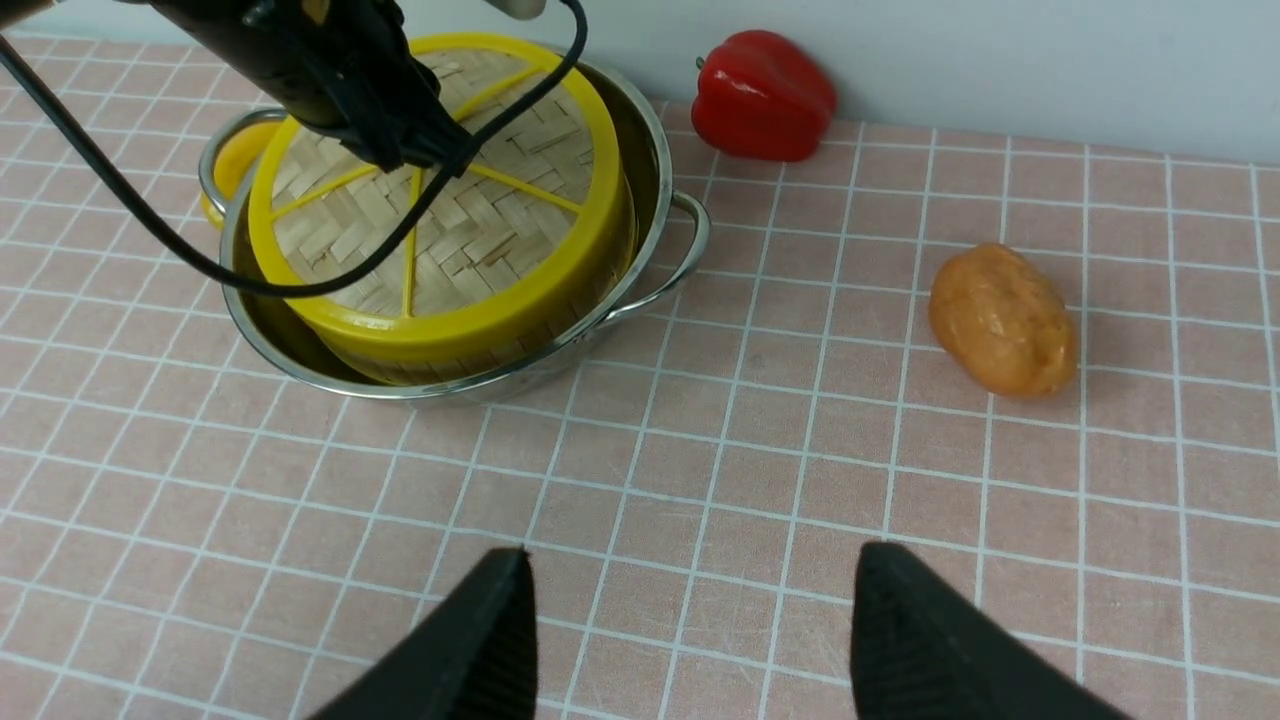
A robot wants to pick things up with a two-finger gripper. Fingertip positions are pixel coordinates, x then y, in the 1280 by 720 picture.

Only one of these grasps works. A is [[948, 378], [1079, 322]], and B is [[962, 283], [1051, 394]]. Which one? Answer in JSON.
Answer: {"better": "A", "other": "finger_hits_object"}

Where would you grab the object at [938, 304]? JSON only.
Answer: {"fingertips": [[925, 360], [1070, 298]]}

